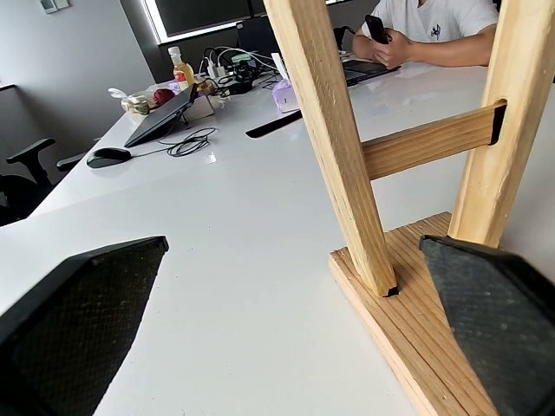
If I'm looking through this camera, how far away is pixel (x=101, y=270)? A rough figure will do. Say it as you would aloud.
Seven centimetres.
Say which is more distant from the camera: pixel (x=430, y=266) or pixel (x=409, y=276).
Pixel (x=409, y=276).
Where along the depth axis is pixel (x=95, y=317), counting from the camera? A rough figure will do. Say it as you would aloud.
Six centimetres.
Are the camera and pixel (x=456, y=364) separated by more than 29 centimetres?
Nope.
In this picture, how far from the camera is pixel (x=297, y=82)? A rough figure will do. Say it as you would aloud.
Fifteen centimetres.
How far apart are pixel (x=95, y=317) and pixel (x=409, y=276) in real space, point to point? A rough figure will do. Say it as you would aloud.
Twenty-two centimetres.
